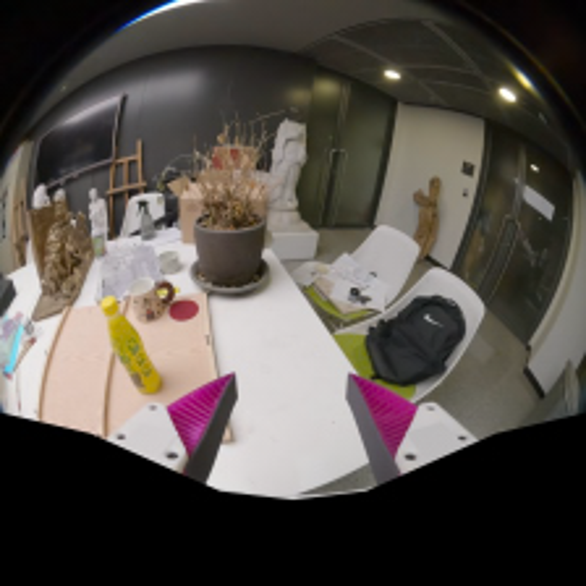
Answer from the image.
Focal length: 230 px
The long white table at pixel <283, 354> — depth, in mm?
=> 531 mm
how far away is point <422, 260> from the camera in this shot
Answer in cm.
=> 320 cm
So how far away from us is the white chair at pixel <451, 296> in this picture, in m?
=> 0.86 m
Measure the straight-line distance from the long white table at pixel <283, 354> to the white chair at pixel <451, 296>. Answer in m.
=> 0.82 m
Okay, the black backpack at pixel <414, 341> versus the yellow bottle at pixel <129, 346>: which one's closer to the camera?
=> the yellow bottle
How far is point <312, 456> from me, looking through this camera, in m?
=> 0.33 m
